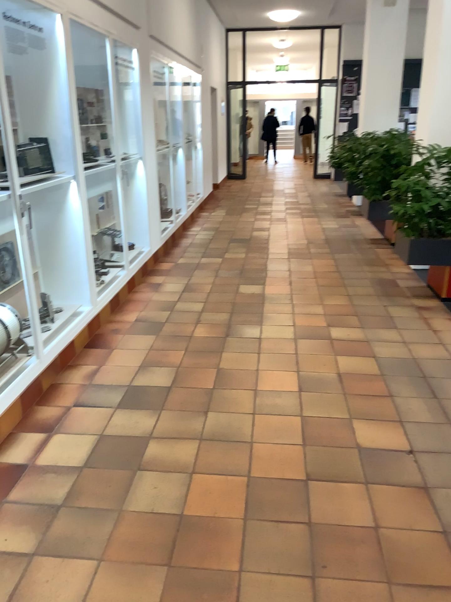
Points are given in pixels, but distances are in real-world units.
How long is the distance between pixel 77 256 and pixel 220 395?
1592 mm

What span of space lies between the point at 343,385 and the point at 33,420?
174cm

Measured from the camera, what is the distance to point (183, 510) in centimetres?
202

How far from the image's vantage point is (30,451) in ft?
7.86

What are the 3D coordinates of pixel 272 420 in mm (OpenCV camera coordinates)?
(250, 660, 2604)

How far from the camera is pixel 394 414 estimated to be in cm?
263

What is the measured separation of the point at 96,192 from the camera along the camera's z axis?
4727 millimetres

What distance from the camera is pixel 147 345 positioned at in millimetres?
3482

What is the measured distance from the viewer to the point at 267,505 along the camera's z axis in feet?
6.65

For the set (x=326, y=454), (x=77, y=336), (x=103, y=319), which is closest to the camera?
(x=326, y=454)

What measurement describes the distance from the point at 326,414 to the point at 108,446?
114 centimetres

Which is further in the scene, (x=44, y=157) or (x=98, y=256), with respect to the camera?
(x=98, y=256)

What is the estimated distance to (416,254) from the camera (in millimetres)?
4414

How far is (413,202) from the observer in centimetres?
428

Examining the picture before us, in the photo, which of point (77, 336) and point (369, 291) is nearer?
point (77, 336)

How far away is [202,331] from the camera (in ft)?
12.1

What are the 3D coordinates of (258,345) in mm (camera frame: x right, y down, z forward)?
(235, 355, 3459)

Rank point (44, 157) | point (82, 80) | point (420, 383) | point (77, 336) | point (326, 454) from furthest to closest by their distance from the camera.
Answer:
point (82, 80), point (77, 336), point (44, 157), point (420, 383), point (326, 454)

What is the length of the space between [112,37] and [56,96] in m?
1.16

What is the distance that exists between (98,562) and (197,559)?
353 millimetres

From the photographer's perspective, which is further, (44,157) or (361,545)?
(44,157)

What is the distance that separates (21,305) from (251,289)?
2.20 meters

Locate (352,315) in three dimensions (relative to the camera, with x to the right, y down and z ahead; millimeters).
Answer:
(1015, 164, 3963)
